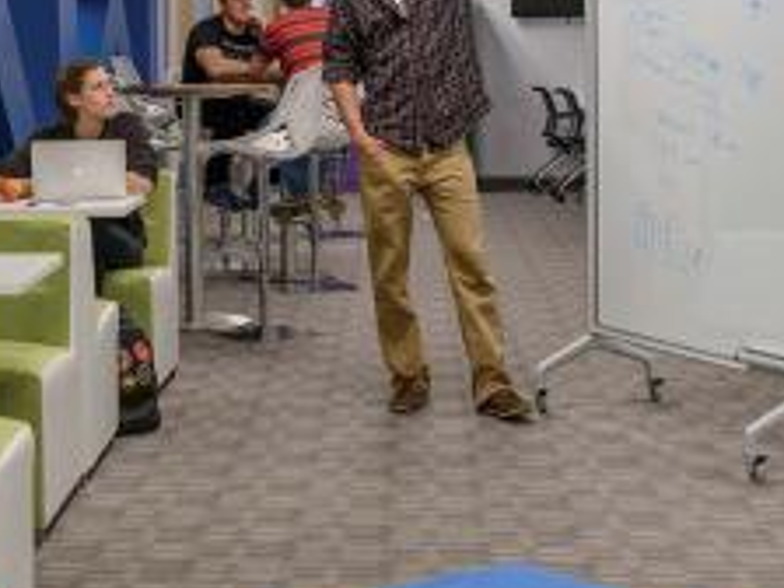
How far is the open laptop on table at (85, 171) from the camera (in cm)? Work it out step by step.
Opposite edges: (30, 173), (127, 171)
Real span ≈ 30.1 cm
Apparent span = sqrt((127 - 30)^2 + (173 - 171)^2) = 97 px
Focal length ≈ 2030 px
Depth = focal length * real span / apparent span = 2030 * 30.1 / 97 = 629.9 cm
